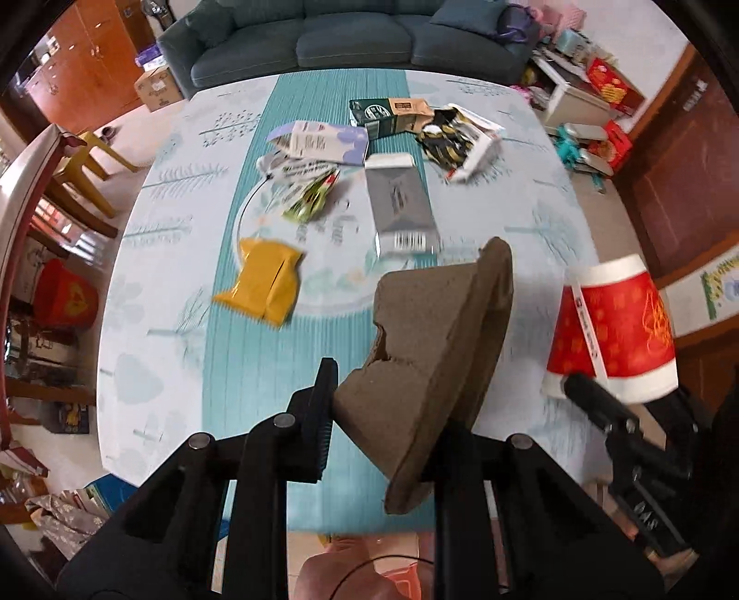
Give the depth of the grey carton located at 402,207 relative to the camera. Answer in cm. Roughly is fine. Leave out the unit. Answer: 27
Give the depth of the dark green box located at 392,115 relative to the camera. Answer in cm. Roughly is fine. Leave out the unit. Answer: 30
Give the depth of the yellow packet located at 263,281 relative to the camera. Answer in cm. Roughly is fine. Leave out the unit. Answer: 25
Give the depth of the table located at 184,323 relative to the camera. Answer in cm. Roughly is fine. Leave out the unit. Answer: 25
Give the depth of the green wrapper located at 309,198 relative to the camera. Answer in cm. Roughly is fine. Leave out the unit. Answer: 26
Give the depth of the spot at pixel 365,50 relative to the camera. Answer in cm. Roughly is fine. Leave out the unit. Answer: 100
